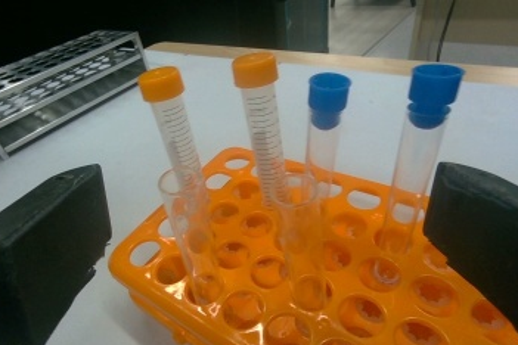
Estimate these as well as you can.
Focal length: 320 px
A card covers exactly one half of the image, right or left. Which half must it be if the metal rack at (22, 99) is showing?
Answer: right
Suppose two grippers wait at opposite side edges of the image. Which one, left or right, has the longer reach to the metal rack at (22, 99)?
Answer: right
